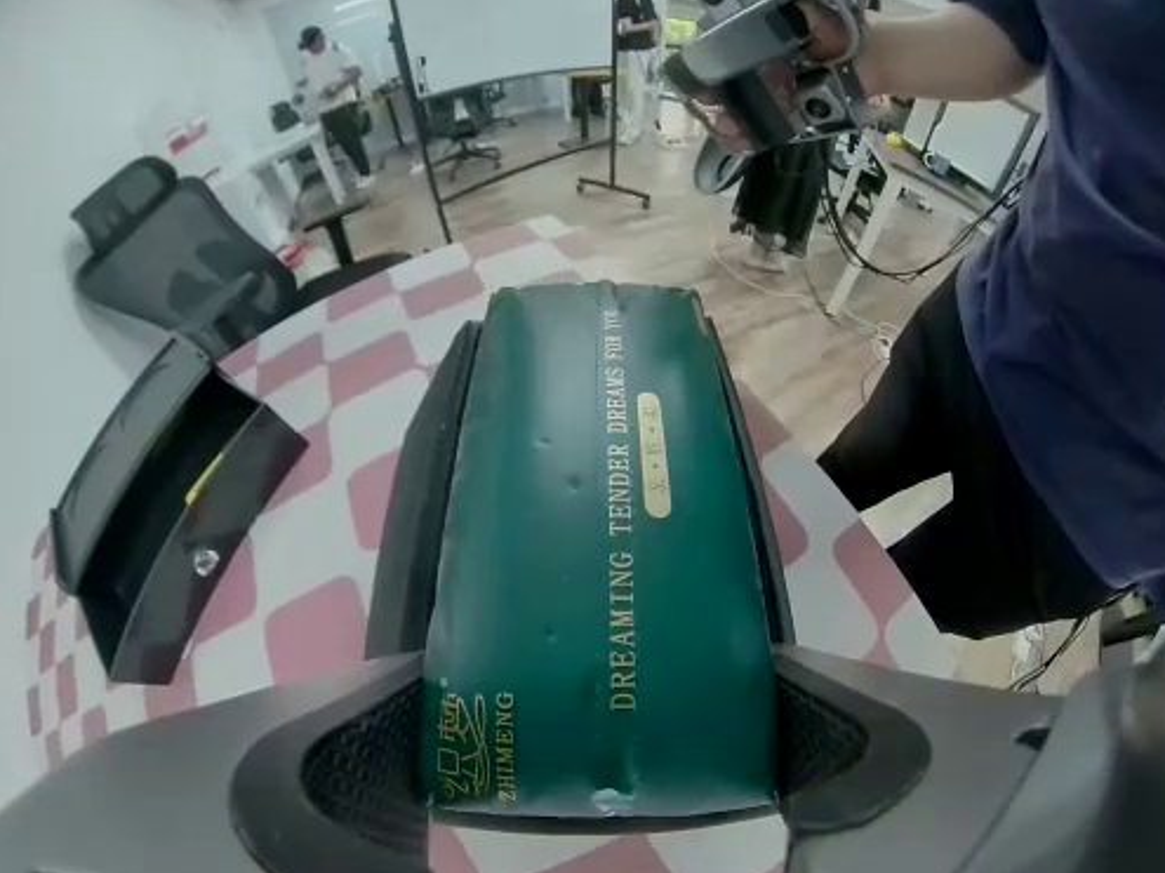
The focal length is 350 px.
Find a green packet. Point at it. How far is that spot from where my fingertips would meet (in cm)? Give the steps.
Where the fingertips would meet: pixel (617, 635), depth ≈ 11.0 cm
Green packet: pixel (598, 664), depth ≈ 6.9 cm
Forward = object depth - fingertip depth = 6.9 - 11.0 = -4.1 cm
Right of the fingertips ≈ -0.7 cm
Down from the fingertips ≈ -1.3 cm
Distance = sqrt(forward^2 + right^2 + down^2) = sqrt((-4.1)^2 + (-0.7)^2 + (-1.3)^2) = 4.4 cm
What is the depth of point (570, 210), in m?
1.807
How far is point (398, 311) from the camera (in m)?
0.313
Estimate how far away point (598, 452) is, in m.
0.093
